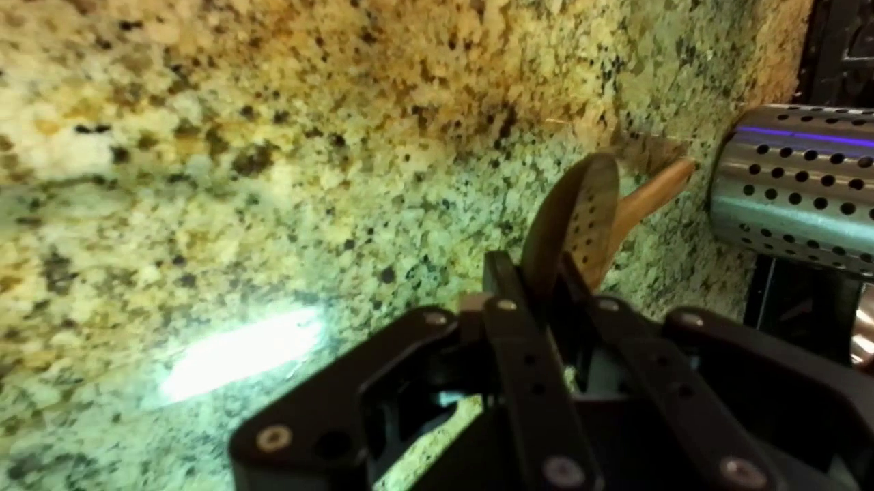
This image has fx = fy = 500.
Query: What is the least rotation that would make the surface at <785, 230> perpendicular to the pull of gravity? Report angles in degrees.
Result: Around 89°
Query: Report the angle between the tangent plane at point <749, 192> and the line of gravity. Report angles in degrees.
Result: Around 2°
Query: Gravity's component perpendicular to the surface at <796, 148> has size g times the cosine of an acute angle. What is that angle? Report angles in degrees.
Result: Around 89°
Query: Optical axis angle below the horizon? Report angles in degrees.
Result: Around 50°
